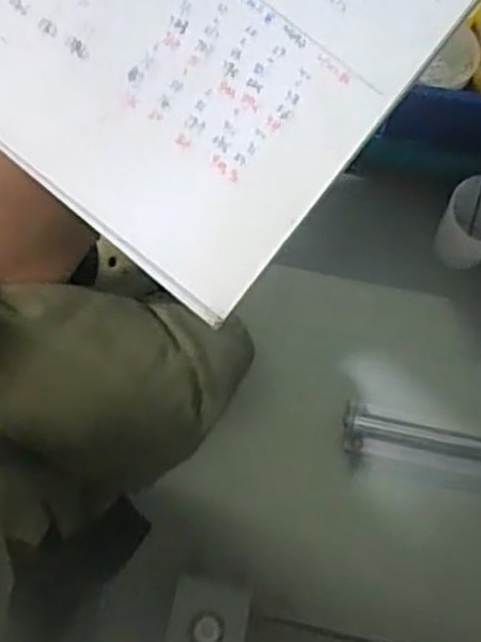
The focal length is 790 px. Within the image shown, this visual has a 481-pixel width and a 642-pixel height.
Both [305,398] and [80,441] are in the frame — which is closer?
[80,441]

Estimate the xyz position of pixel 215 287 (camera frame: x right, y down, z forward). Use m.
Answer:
(-0.011, -0.015, 0.346)

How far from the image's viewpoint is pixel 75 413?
44.5cm

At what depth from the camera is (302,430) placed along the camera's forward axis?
0.745m

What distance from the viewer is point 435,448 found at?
0.729 metres

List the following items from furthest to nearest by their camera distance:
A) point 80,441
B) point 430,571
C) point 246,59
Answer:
1. point 430,571
2. point 80,441
3. point 246,59

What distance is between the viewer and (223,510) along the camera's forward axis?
0.734 m

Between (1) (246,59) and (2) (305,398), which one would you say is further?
(2) (305,398)

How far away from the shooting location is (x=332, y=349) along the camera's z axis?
752mm

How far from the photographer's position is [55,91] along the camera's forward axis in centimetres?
33.1

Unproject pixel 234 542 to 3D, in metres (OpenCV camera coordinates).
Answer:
(-0.006, 0.183, 0.727)

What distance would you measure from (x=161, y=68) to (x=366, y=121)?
91mm

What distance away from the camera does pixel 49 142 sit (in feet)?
1.101

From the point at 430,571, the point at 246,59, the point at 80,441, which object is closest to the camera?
the point at 246,59

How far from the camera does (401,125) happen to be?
710 millimetres

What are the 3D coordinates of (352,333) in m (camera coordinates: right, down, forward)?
(0.105, 0.009, 0.756)

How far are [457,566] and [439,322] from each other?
0.206 metres

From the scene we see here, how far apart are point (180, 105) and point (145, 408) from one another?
201mm

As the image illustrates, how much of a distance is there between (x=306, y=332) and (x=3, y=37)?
18.85 inches

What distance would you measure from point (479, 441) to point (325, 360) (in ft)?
0.483

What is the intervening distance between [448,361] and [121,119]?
500 millimetres

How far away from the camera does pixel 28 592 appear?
422 mm
